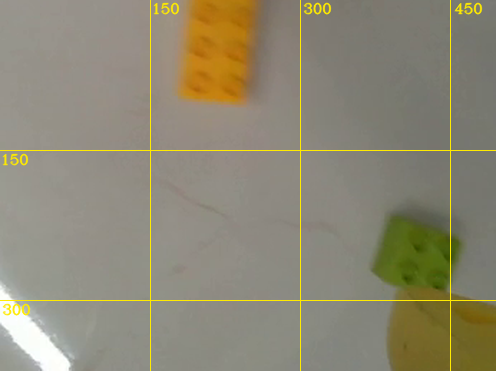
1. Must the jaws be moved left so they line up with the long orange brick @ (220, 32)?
no
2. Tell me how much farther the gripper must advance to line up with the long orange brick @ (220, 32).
181 millimetres
